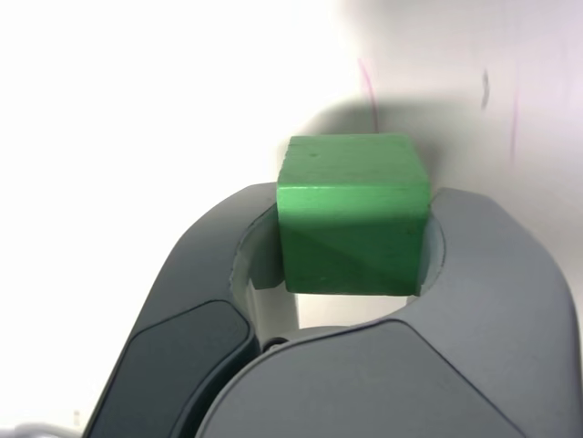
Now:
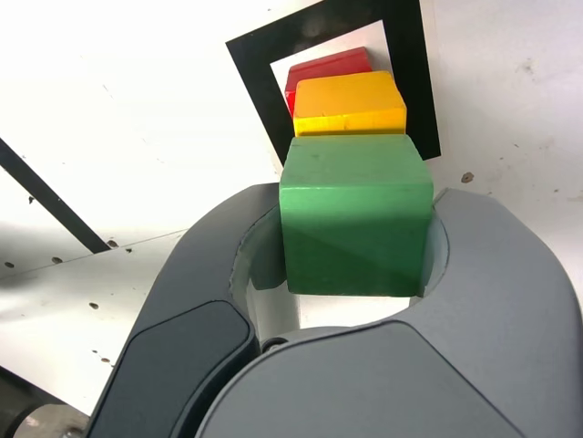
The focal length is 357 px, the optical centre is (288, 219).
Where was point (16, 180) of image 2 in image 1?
out of view
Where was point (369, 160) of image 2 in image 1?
moved
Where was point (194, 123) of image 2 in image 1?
out of view
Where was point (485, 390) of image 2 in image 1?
on the gripper
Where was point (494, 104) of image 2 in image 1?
out of view
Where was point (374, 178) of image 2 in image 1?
moved
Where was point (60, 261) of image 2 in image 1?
out of view
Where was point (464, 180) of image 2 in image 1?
out of view
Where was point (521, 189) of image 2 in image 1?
out of view
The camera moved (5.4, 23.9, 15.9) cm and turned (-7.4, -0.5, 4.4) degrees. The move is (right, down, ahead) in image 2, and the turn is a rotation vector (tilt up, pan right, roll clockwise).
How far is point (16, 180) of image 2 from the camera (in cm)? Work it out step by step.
In image 1: out of view, so can't triangulate
Depth by eye: about 25.9 cm
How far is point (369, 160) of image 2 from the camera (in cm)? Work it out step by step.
In image 1: it moved, so can't triangulate
Depth by eye: about 9.8 cm
